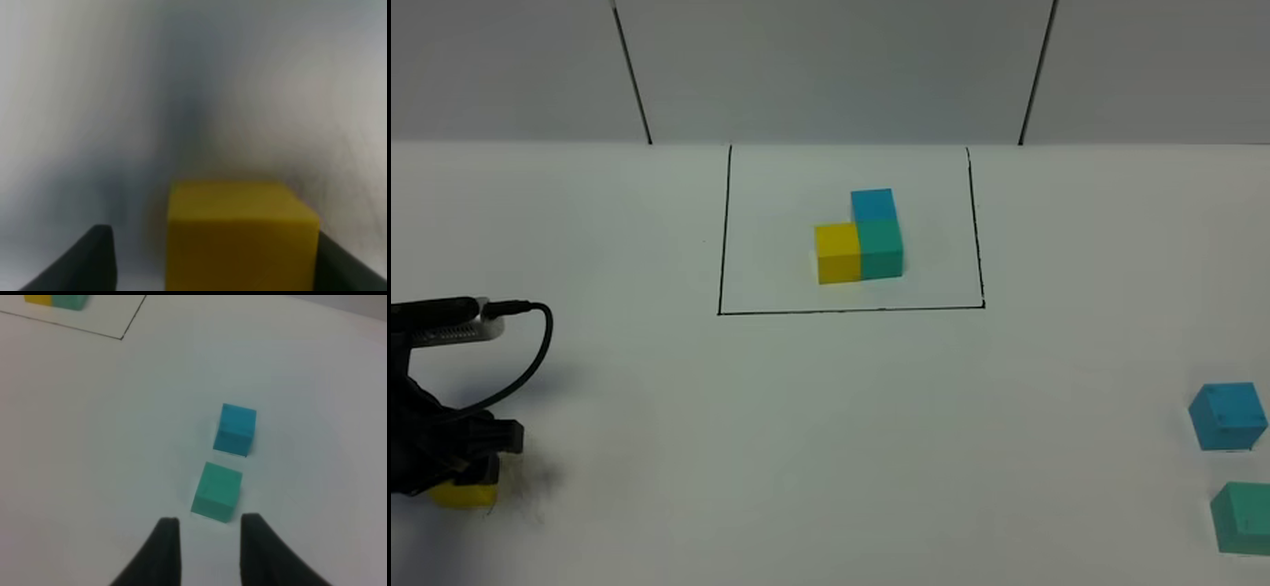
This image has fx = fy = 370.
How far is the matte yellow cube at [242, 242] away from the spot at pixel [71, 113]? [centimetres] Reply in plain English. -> 7.5 cm or so.
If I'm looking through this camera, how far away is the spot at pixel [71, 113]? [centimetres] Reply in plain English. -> Estimated at 13.0 cm.
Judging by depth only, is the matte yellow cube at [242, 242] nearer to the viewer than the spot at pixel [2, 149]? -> yes
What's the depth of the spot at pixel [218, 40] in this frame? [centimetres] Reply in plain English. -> I'd estimate 12.8 cm.
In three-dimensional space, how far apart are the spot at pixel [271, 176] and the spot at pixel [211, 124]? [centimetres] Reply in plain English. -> Straight line: 3.0 cm.
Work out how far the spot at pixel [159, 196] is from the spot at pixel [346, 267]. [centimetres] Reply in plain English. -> Just about 6.9 cm.
